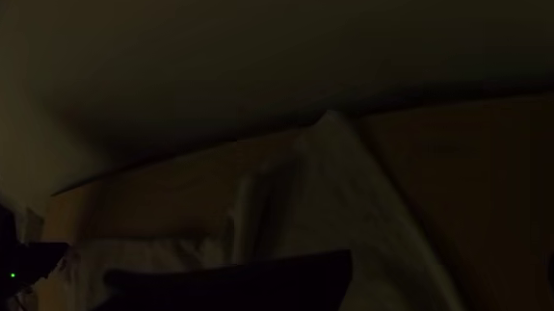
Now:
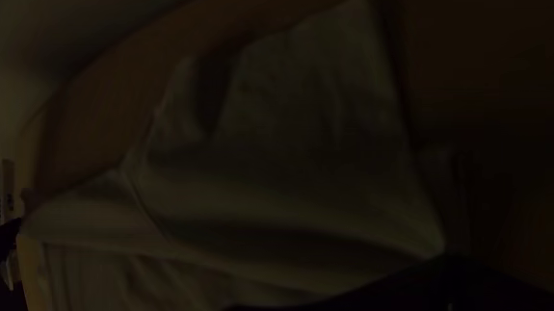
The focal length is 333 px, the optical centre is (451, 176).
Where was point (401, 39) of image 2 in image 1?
[438, 197]
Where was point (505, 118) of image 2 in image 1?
[516, 254]
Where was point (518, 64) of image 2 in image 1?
[525, 212]
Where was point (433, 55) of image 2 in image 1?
[462, 209]
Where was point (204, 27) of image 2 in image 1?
[271, 165]
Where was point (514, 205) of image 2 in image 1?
out of view
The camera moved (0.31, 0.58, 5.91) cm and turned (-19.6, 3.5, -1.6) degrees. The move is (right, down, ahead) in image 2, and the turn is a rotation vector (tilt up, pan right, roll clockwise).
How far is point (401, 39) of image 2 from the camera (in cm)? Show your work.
Same point in image 1: (438, 197)
Lens distortion: too large to triangulate
Depth by eye: about 15.2 cm
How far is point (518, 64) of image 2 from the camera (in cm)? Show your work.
Same point in image 1: (525, 212)
Lens distortion: too large to triangulate
Depth by eye: about 15.1 cm
